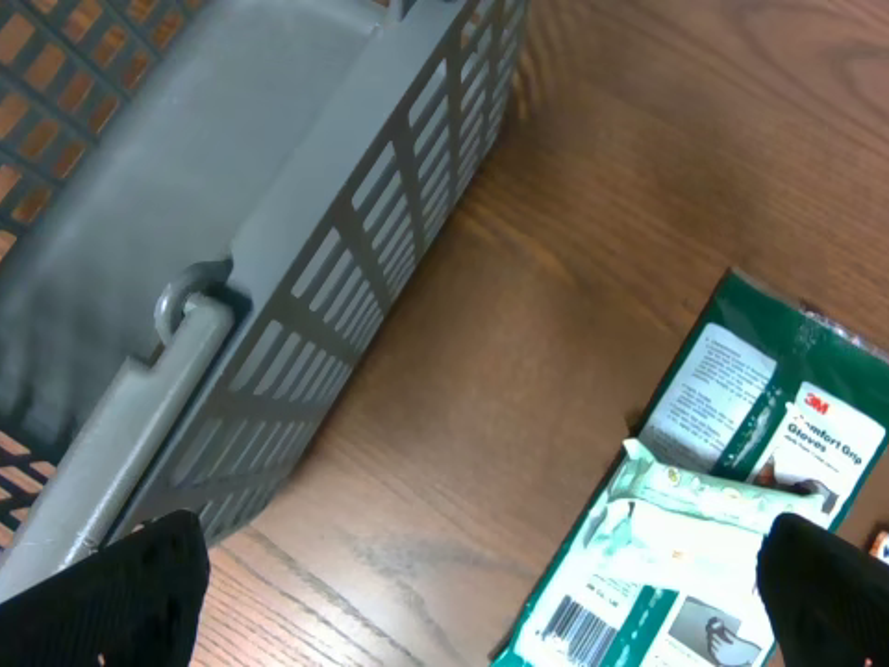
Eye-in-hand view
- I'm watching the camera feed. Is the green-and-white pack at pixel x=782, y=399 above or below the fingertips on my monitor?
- above
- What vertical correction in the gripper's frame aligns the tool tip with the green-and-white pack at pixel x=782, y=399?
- down 13.3 cm
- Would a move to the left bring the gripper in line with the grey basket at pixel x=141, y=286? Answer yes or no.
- yes
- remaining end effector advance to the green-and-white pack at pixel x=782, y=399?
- about 25.4 cm
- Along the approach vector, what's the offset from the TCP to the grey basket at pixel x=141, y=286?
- about 29.8 cm
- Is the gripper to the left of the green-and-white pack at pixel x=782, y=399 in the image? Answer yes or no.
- yes
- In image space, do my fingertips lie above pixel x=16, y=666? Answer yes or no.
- yes
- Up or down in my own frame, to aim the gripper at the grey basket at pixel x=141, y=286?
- down
